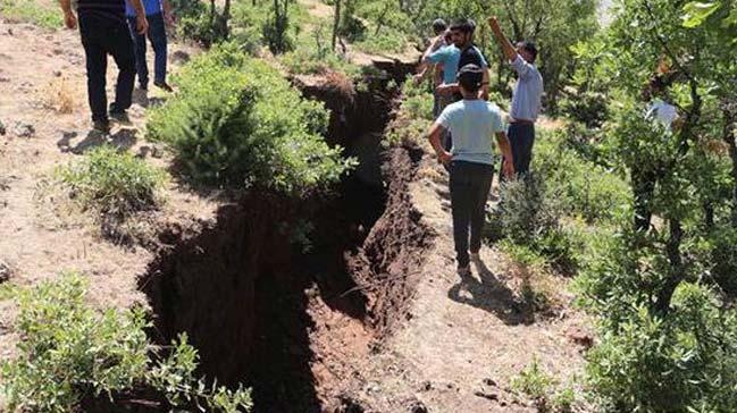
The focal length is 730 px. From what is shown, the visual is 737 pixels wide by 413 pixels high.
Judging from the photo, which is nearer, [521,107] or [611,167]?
[611,167]

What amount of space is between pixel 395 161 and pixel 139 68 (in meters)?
4.33

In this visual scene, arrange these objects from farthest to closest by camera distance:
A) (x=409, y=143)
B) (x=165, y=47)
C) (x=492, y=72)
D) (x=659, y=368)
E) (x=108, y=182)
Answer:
(x=492, y=72) → (x=409, y=143) → (x=165, y=47) → (x=108, y=182) → (x=659, y=368)

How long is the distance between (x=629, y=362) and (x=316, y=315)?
5216 millimetres

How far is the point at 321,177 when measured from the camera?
28.1 ft

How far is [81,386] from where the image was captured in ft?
13.4

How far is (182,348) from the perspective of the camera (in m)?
4.26

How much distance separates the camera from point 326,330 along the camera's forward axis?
9156 millimetres

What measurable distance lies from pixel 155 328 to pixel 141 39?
18.4ft

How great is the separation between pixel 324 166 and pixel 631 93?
4026 millimetres

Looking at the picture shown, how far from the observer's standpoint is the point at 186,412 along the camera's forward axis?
443cm

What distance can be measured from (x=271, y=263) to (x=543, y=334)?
3674mm

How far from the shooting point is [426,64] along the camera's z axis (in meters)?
9.44

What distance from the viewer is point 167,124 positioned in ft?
24.2

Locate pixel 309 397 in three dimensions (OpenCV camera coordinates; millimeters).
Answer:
(-630, 2041, 7754)

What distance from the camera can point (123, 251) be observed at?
19.4 ft

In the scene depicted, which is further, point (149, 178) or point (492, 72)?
point (492, 72)

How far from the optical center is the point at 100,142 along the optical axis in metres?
7.75

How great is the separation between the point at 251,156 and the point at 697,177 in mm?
4304

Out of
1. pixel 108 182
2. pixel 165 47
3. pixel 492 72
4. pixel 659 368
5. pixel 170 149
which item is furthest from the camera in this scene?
pixel 492 72

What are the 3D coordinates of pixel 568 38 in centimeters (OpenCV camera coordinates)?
(655, -553, 2384)

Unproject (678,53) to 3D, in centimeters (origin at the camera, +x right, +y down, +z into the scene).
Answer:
(207, -102, 486)

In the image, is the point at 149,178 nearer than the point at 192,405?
No
